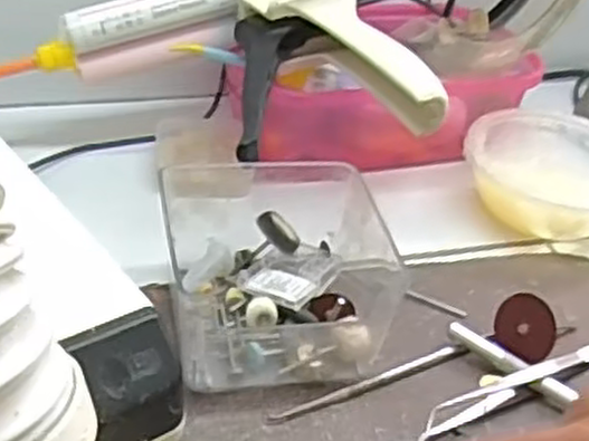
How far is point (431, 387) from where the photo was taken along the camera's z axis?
1.256 feet

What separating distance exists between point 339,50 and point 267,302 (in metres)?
0.149

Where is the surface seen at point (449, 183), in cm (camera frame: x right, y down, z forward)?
(9.2, -2.1, 50.8)

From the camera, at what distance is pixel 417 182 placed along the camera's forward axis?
510mm

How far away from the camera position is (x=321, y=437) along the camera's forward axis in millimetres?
351

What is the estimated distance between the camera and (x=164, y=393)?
30.1cm

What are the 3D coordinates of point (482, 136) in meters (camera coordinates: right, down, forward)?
(0.110, -0.049, 0.505)

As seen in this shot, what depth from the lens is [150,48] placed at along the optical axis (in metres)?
0.462

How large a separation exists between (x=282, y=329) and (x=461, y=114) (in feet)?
0.706

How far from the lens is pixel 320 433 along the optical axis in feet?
1.159

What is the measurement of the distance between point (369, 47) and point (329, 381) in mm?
173

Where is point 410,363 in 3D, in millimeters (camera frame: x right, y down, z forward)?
(54, 67, 395)

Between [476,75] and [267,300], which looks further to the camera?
[476,75]

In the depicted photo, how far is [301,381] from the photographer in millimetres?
371

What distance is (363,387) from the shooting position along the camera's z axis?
378 mm

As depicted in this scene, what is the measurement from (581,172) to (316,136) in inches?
6.22

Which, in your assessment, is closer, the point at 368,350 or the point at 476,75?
the point at 368,350

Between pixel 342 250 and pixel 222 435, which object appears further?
pixel 342 250

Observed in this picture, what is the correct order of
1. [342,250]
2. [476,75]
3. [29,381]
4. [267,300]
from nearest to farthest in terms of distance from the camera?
[29,381], [267,300], [342,250], [476,75]

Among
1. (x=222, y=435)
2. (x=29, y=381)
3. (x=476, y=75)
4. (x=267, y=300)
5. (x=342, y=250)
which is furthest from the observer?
(x=476, y=75)

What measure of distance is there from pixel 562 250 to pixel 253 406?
22.1cm

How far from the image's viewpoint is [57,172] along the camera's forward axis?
0.488m

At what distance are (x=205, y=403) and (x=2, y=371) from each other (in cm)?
18.5
